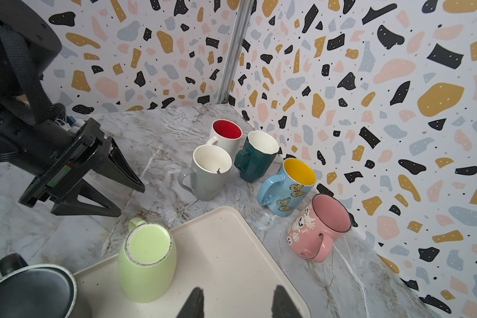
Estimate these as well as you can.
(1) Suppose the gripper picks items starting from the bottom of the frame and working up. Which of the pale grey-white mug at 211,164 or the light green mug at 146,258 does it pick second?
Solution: The pale grey-white mug
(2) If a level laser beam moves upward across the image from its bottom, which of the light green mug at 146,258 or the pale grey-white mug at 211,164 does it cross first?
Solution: The light green mug
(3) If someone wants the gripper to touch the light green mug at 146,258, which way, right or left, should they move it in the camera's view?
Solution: Left
